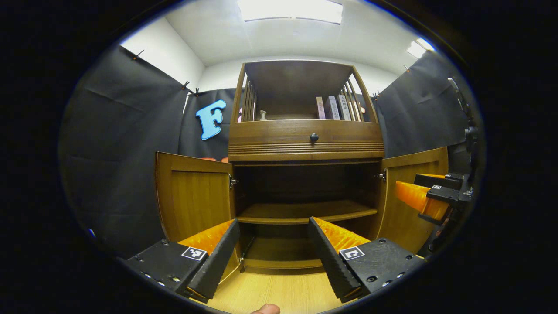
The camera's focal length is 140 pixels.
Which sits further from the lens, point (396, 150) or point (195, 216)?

point (396, 150)

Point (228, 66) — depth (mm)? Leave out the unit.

1544

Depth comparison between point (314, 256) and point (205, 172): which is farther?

point (314, 256)

